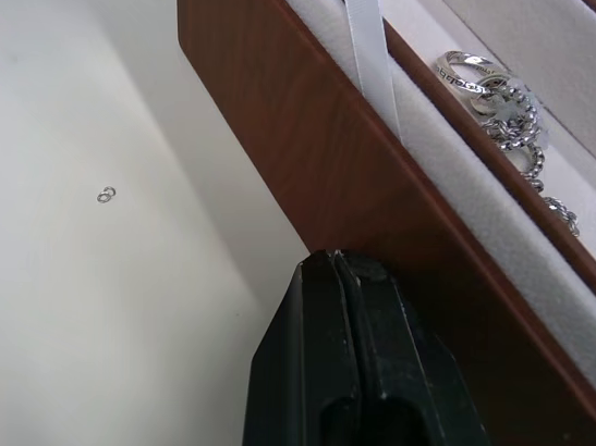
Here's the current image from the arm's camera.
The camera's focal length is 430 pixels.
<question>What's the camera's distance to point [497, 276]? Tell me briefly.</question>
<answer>Point [497, 276] lies at roughly 6.8 centimeters from the camera.</answer>
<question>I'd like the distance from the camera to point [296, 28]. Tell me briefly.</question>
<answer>The distance between the lens and point [296, 28] is 8.4 centimeters.</answer>
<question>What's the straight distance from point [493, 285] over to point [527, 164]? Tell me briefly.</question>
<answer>The direct distance between point [493, 285] and point [527, 164] works out to 7.6 centimeters.</answer>
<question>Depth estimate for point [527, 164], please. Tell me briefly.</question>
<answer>In camera coordinates, point [527, 164] has a depth of 12.7 centimeters.</answer>
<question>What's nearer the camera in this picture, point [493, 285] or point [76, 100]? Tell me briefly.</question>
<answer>Of point [493, 285] and point [76, 100], the camera is closer to point [493, 285].</answer>
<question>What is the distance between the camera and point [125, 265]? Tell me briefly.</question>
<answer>Point [125, 265] has a depth from the camera of 10.7 centimeters.</answer>
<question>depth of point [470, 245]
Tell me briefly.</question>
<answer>The distance between the lens and point [470, 245] is 6.9 centimeters.</answer>
